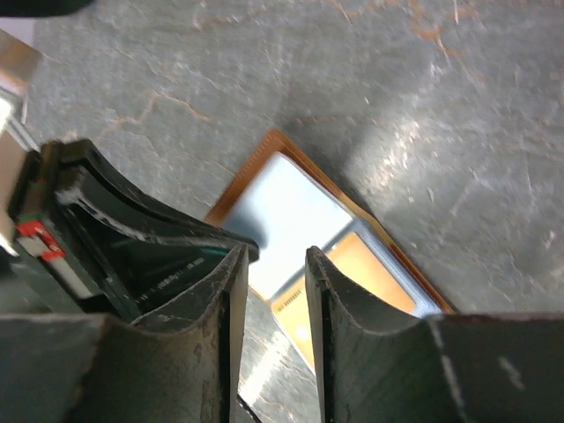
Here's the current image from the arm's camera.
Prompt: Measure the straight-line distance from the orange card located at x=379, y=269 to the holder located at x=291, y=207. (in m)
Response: Looks like 0.067 m.

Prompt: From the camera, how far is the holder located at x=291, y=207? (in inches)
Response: That's 8.8 in.

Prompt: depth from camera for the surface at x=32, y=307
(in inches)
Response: The surface at x=32, y=307 sits about 6.2 in away.

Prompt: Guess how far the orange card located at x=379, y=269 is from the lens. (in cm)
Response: Around 19.4 cm.

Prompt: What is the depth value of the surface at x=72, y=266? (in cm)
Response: It's 14.5 cm away.

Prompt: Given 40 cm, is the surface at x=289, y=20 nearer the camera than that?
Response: Yes.

